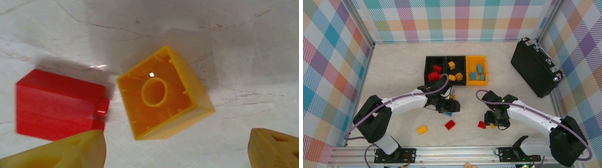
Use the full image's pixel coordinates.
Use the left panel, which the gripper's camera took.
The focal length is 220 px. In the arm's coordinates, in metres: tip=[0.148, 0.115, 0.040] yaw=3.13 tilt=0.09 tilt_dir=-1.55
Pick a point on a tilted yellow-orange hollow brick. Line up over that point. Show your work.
Tilted yellow-orange hollow brick: at (161, 94)
Spot straight below the gripper: (176, 128)
Offset right in the image ≈ -0.006 m
Offset up in the image ≈ 0.013 m
Image right, in the arm's axes = (cos(yaw), sin(yaw)) = (cos(3.13), sin(3.13)) = (-1.000, 0.012)
Image up, in the arm's axes = (-sin(yaw), cos(yaw)) = (-0.012, -1.000)
Move = offset right × image right + offset up × image up = -0.006 × (-1.000, 0.012) + 0.013 × (-0.012, -1.000) = (0.006, -0.013) m
Goal = tip + move = (0.148, 0.115) + (0.006, -0.013) = (0.154, 0.102) m
Length of the move = √(0.006² + (-0.013)²) = 0.014 m
Lined up before moving (within 0.02 m)? 0.014 < 0.02, so yes
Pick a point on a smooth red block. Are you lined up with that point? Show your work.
Smooth red block: at (56, 105)
Spot straight below the gripper: (176, 128)
Offset right in the image ≈ -0.057 m
Offset up in the image ≈ 0.006 m
Image right, in the arm's axes = (cos(yaw), sin(yaw)) = (cos(3.13), sin(3.13)) = (-1.000, 0.012)
Image up, in the arm's axes = (-sin(yaw), cos(yaw)) = (-0.012, -1.000)
Move = offset right × image right + offset up × image up = -0.057 × (-1.000, 0.012) + 0.006 × (-0.012, -1.000) = (0.057, -0.007) m
Goal = tip + move = (0.148, 0.115) + (0.057, -0.007) = (0.205, 0.108) m
Length of the move = √(0.057² + (-0.007)²) = 0.057 m
Lined up (within 0.02 m)? 0.057 ≥ 0.02, so no
